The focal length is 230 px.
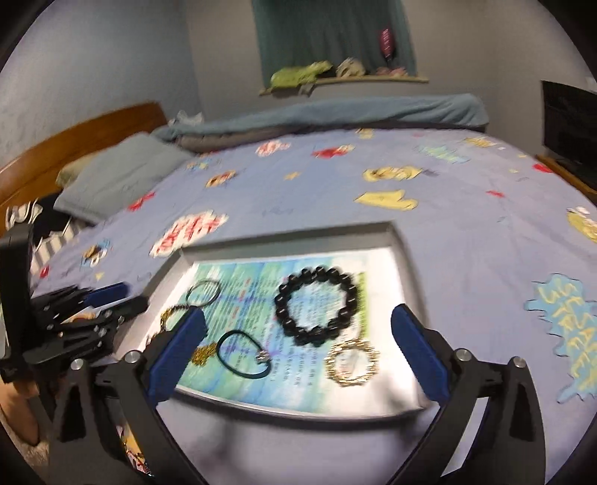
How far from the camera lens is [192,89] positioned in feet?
5.777

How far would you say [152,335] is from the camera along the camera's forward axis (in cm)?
21.5

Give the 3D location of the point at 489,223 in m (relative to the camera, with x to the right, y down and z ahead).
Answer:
(0.274, -0.030, 0.238)

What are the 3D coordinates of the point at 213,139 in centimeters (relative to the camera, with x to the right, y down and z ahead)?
(-43.5, -55.5, 106.6)

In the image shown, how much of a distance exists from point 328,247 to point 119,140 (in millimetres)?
1534

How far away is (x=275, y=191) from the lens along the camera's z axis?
0.474 m

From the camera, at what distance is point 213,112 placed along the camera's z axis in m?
2.039

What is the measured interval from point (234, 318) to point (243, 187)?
1.324 feet

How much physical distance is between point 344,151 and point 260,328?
1.972 feet

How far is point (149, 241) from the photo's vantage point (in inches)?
16.36

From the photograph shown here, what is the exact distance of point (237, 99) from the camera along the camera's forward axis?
193.1 cm

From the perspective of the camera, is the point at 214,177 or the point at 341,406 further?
the point at 214,177

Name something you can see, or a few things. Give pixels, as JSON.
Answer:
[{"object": "hair tie", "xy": [244, 354]}]

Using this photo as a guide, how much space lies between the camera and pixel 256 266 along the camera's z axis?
0.917 feet

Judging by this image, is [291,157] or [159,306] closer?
[159,306]

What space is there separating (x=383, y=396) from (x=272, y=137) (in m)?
1.097

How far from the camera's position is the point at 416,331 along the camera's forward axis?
8.2 centimetres

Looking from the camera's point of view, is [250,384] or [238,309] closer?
[250,384]
